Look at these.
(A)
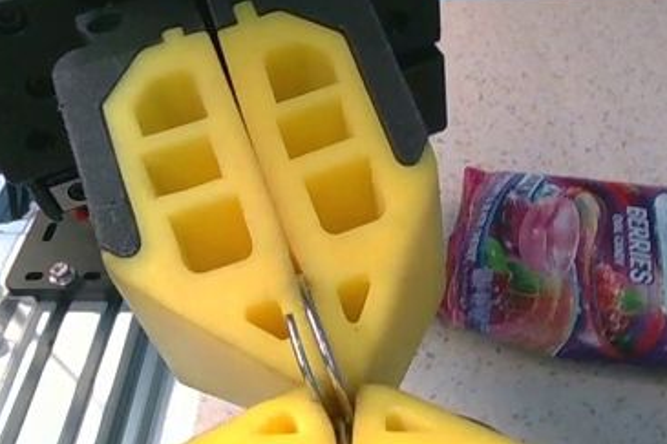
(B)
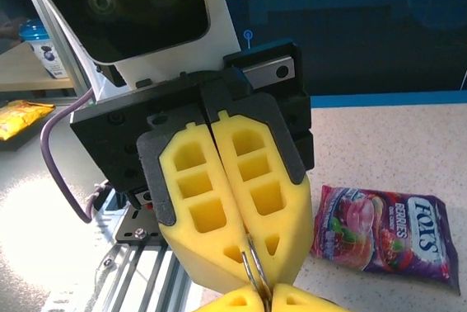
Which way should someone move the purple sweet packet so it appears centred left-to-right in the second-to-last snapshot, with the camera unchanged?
left
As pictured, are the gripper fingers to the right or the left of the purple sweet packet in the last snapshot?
left
